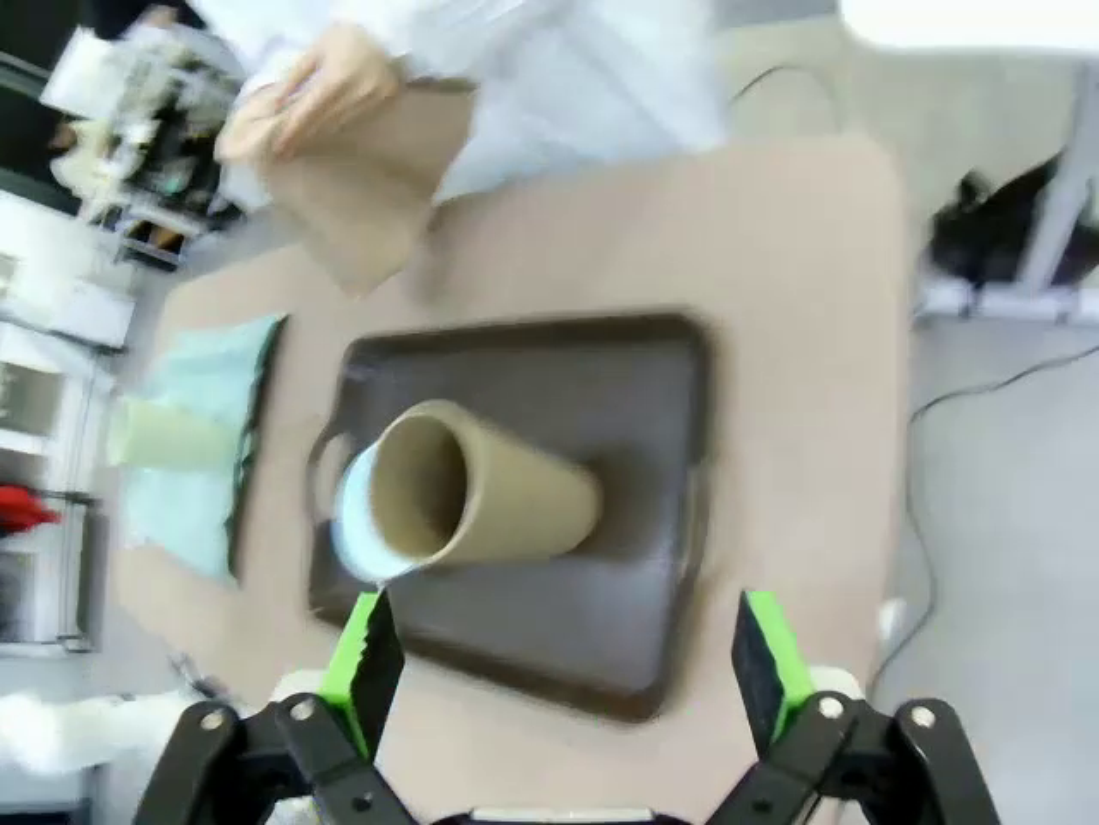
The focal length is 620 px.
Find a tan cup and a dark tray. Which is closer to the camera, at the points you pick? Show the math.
Tan cup: pixel (490, 514), depth ≈ 32.8 cm
Dark tray: pixel (574, 628), depth ≈ 45.2 cm
Depths: 32.8 < 45.2
Closer to the camera: tan cup
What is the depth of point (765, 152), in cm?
43.8
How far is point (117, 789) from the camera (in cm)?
264.6
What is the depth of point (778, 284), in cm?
41.8
